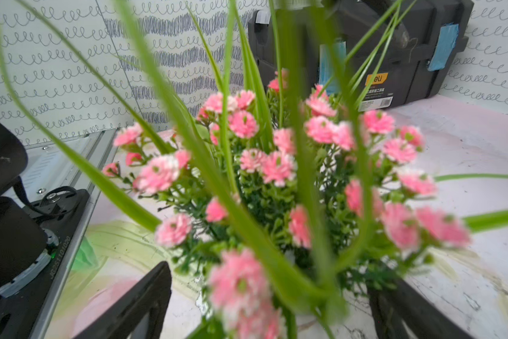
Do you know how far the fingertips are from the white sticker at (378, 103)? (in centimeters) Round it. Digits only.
41
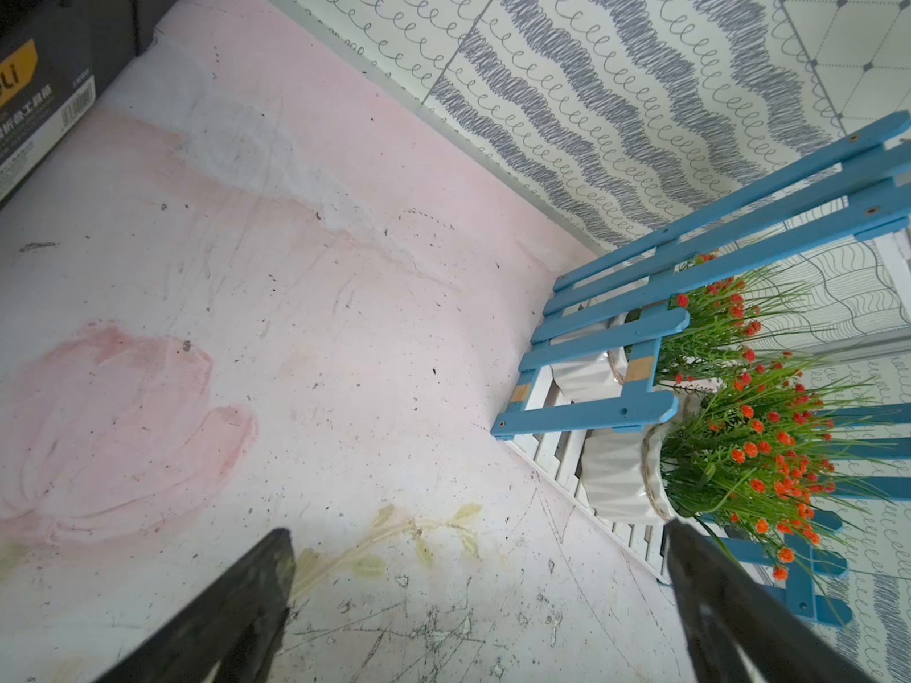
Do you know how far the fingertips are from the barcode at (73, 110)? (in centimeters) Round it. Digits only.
30
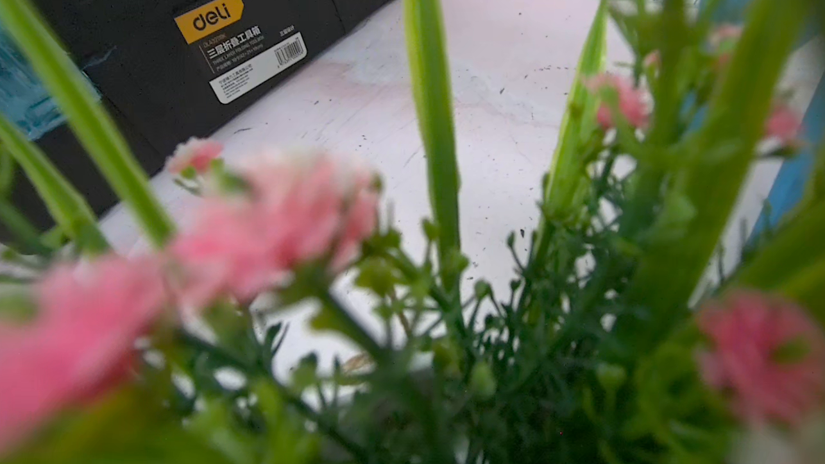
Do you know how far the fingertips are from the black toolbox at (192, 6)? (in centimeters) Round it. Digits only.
32
